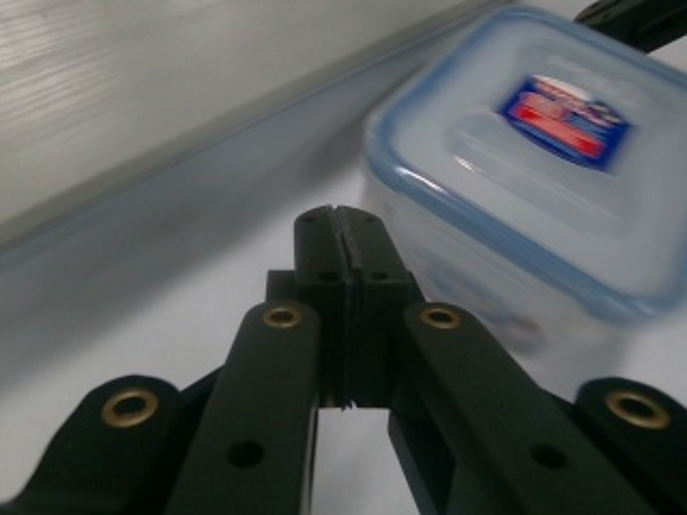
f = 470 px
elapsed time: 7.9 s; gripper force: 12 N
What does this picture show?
A closed black robotic gripper points toward a white surface, with a clear lidded plastic container with blue edging to the right and a pale, flat panel or board at the upper left.
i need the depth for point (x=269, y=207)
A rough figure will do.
17cm
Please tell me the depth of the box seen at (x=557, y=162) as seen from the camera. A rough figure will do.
13cm
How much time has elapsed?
The elapsed time is 7.9 s.
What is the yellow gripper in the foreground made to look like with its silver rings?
The gripper is black, with brass-coloured rings.
